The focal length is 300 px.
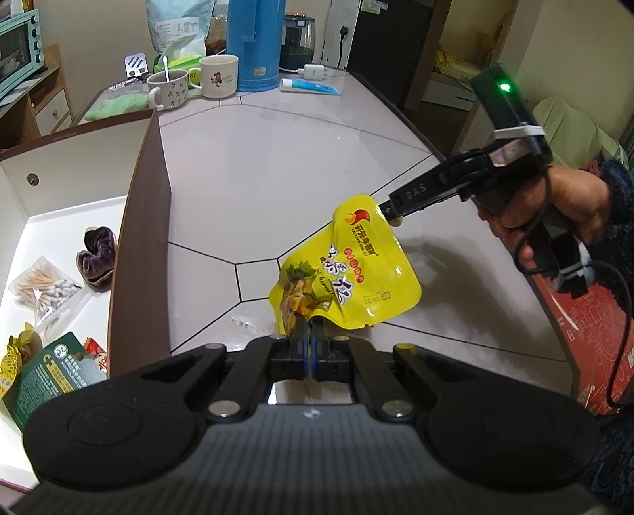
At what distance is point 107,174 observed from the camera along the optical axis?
0.953 ft

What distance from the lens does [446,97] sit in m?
2.844

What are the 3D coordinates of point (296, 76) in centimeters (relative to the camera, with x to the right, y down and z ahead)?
(-3.9, -45.3, 66.7)

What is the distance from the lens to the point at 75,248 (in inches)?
10.45

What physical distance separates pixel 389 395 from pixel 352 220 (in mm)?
121

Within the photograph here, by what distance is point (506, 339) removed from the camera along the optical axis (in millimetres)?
279

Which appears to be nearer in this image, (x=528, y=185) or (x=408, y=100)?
(x=528, y=185)

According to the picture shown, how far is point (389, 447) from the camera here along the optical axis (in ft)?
0.157

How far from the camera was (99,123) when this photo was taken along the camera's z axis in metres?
0.239

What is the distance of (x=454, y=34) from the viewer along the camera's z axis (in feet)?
9.279

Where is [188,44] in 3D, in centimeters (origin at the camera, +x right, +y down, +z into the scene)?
(-29.1, -49.1, 52.5)

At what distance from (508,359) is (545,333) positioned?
94 mm

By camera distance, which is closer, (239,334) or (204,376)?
(204,376)

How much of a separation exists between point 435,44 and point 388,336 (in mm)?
3075

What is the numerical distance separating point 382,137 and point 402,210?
1.154ft

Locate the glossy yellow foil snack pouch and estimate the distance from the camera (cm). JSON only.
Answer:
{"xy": [344, 273], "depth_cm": 16.0}

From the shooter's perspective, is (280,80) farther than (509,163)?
Yes

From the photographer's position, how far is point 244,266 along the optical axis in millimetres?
295
